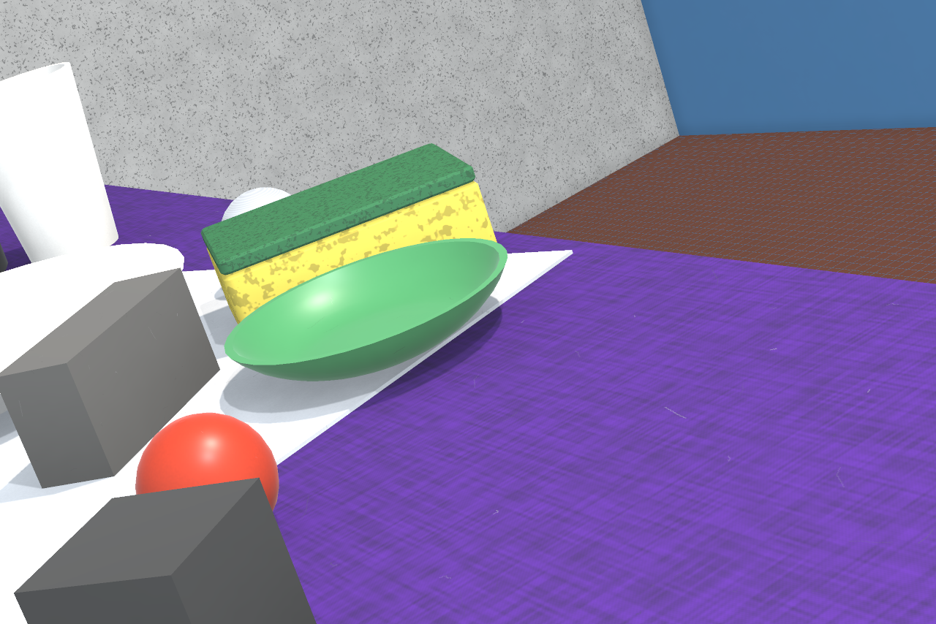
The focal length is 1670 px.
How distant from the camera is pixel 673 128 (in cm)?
454.1

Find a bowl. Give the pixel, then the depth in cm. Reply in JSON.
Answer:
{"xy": [369, 311], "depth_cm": 62.2}

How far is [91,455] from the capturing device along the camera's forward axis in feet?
1.819

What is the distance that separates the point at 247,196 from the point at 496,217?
3480 mm

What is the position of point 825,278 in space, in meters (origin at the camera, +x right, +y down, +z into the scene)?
(0.112, -0.010, 0.523)

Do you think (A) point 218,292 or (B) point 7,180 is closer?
(A) point 218,292

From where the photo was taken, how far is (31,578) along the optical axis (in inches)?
15.00

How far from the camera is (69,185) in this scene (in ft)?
2.889

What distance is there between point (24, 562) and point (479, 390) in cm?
14.9

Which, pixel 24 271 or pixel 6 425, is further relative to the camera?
pixel 24 271

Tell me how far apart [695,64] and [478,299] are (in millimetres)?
3932

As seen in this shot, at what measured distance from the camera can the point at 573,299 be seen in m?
0.580

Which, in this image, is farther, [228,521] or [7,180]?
[7,180]

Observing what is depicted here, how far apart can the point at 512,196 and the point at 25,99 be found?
337.3 cm

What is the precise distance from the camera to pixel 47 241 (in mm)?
887

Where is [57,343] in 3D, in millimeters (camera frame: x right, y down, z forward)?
(-140, 11, 570)

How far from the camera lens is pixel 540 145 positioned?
4256 mm

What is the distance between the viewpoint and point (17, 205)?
34.68 inches

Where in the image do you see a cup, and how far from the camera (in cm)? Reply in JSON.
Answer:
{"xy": [50, 166], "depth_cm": 87.3}
